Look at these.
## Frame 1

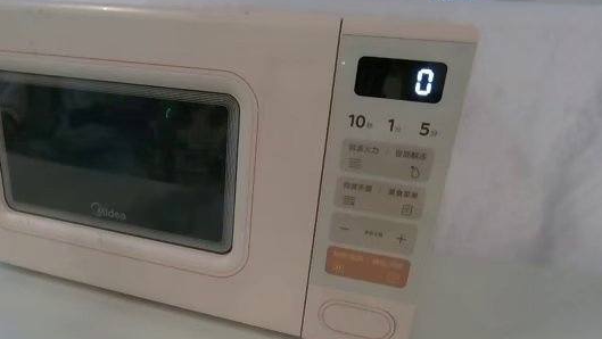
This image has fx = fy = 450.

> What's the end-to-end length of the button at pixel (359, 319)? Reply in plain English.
The real-world length of the button at pixel (359, 319) comes to approximately 2.3 inches.
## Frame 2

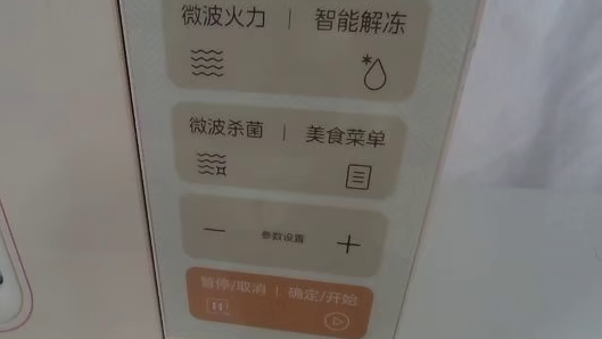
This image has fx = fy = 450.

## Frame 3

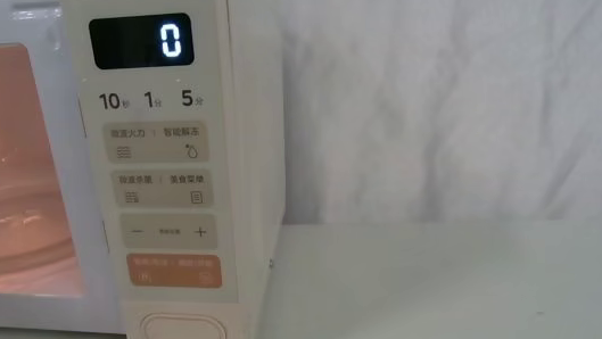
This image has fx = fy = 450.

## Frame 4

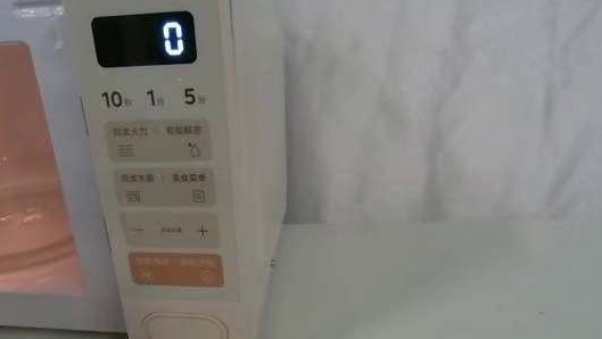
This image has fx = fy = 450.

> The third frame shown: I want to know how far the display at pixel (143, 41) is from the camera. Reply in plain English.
The distance from the camera to the display at pixel (143, 41) is 8.6 inches.
